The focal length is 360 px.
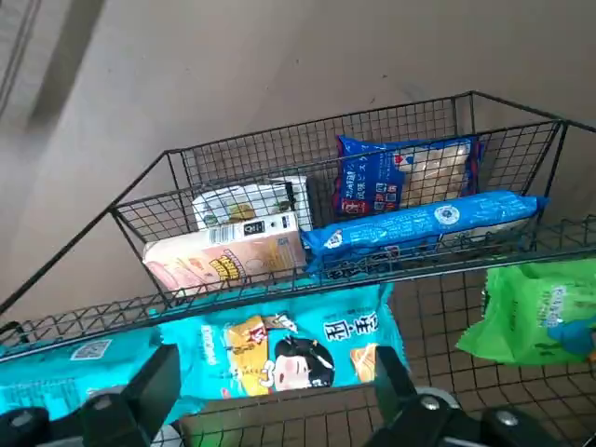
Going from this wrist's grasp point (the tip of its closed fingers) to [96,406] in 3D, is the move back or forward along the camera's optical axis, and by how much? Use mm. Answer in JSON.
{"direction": "back", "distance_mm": 59}

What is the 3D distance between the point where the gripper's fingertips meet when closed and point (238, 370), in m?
0.027

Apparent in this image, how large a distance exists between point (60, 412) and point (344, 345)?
0.142 m

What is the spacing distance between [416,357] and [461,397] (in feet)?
0.363

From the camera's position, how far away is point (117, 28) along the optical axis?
49.6 centimetres

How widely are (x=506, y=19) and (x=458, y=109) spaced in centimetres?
12.6

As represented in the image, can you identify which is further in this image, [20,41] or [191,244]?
[20,41]

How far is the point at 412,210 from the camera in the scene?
34.9 cm

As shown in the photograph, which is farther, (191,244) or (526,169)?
(526,169)

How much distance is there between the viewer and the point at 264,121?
0.518m

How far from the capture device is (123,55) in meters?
0.503

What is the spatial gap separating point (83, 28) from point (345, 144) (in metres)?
0.399

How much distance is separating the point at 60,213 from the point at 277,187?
35.8 cm

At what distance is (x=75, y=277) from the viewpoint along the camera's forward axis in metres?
0.587

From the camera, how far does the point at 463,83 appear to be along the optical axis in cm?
49.5

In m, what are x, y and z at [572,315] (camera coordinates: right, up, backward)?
(0.117, -0.039, -0.154)

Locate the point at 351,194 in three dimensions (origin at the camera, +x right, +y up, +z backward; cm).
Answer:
(7.1, 4.2, -49.1)

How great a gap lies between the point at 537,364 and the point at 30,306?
717 millimetres

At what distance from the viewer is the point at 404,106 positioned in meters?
0.503

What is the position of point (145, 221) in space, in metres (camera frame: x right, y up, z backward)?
(-0.239, 0.006, -0.559)

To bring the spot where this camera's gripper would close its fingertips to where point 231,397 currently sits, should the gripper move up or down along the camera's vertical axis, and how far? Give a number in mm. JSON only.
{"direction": "down", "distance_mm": 29}

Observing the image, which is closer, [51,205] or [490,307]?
[490,307]

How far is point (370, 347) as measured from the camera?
0.541ft

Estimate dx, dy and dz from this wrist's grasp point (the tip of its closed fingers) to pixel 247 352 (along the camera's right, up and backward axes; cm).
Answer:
(-1.5, -0.4, -1.0)

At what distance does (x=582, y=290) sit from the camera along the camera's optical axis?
0.496ft

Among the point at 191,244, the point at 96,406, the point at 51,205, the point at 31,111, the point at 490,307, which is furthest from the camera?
the point at 51,205

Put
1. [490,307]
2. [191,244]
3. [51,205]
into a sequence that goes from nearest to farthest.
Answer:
[490,307], [191,244], [51,205]
